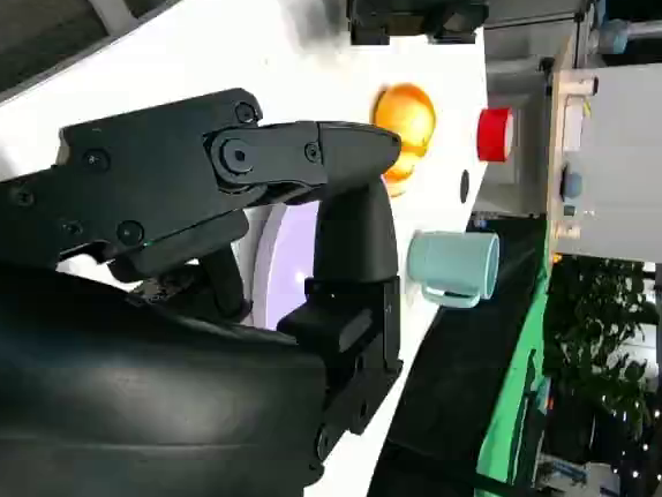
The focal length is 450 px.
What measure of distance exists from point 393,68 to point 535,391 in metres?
1.213

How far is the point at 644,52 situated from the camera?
6.716 ft

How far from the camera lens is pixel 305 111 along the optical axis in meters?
0.323

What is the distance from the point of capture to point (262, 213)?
0.288 meters

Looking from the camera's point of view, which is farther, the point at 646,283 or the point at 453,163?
the point at 646,283

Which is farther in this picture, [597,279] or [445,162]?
[597,279]

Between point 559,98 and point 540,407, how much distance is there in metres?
1.143

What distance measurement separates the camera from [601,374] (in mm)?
3659

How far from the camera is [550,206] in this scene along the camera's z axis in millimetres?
1948

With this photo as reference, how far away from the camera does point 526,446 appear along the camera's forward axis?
128.4 cm

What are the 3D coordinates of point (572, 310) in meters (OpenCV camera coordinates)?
(2.026, 0.524, 3.752)

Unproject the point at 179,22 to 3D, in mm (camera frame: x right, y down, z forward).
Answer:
(-72, -107, 216)

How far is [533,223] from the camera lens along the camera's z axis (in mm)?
1159

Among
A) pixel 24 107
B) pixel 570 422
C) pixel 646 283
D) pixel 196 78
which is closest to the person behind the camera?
pixel 24 107

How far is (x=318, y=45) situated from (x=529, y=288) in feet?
2.930

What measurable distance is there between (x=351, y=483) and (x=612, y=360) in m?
4.227

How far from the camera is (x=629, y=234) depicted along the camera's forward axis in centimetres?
221.9

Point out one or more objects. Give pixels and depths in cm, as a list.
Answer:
- plate (292, 257): 32.3 cm
- bread (408, 125): 41.4 cm
- mug (452, 266): 52.1 cm
